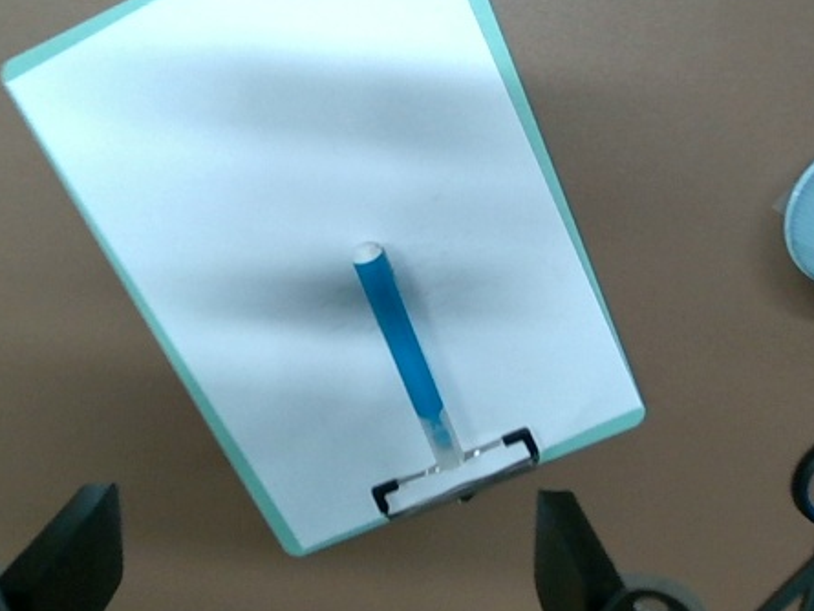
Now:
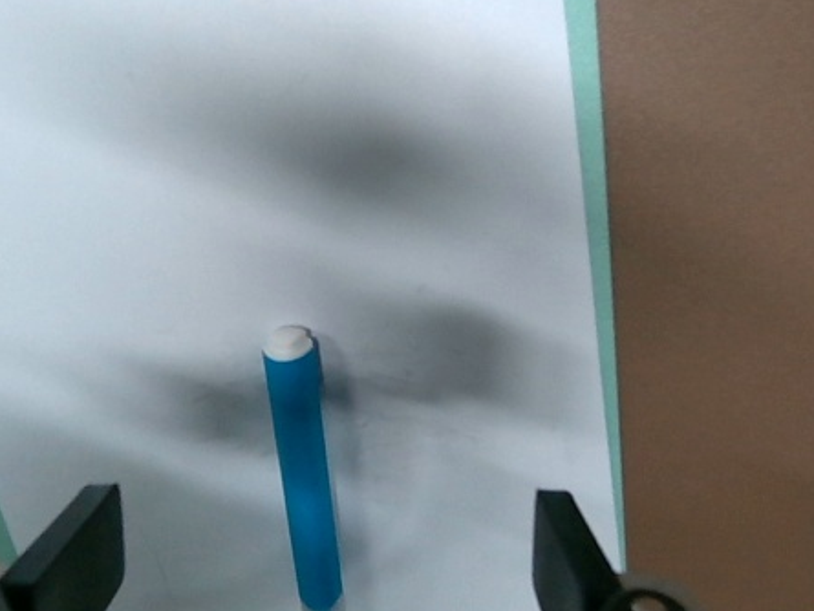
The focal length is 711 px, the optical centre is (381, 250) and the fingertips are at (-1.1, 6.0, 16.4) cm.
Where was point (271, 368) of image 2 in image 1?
[360, 270]
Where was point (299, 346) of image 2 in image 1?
[373, 253]
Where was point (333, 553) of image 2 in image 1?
[431, 382]
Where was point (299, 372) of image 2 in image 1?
[377, 269]
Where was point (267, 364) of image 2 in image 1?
[357, 268]
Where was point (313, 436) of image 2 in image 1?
[398, 308]
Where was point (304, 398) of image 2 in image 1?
[385, 285]
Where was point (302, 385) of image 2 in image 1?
[381, 277]
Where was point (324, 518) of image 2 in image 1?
[419, 362]
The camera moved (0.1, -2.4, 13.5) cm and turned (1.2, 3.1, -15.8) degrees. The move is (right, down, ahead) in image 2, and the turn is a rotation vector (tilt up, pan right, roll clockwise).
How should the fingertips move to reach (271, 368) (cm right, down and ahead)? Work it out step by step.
Same point in image 1: (360, 270)
Lens distortion: small
With the camera's turn undone = (360, 270) rotated by (-1.2, -3.1, 15.8) degrees = (315, 273)
Shift in y = 273 - 368 = -95 px
Pixels from centre = 273 - 250 = 23 px
Depth = (focal length · move down - pixels from centre · move ahead) / shift = (711 · (-2.4) - 23 · 13.5) / (-95) = (-1706.4 - 310.5) / (-95) = -2016.9 / (-95) = 21.2 cm
Right of the camera = (x - centre x) · depth / focal length = (271 - 381) · 21.2 / 711 = -3.3 cm
Down from the camera = (y - centre y) · depth / focal length = (368 - 250) · 21.2 / 711 = 3.5 cm
Offset = (right, down, depth) - fingertips = (-3.3, 3.5, 21.2) - (-1.1, 6.0, 16.4) = (-2.2, -2.5, 4.8) cm
Would closing now pinch that exact spot? no
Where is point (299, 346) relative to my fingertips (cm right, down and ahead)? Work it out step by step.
Same point in image 1: (373, 253)
Lens distortion: small
With the camera's turn undone = (373, 253) rotated by (-1.2, -3.1, 15.8) degrees = (332, 260)
Shift in y = 260 - 346 = -86 px
Pixels from centre = 260 - 250 = 10 px
Depth = (focal length · move down - pixels from centre · move ahead) / shift = (711 · (-2.4) - 10 · 13.5) / (-86) = (-1706.4 - 135) / (-86) = -1841.4 / (-86) = 21.4 cm
Right of the camera = (x - centre x) · depth / focal length = (299 - 381) · 21.4 / 711 = -2.5 cm
Down from the camera = (y - centre y) · depth / focal length = (346 - 250) · 21.4 / 711 = 2.9 cm
Offset = (right, down, depth) - fingertips = (-2.5, 2.9, 21.4) - (-1.1, 6.0, 16.4) = (-1.4, -3.1, 5.0) cm
Would closing now pinch that exact spot? no
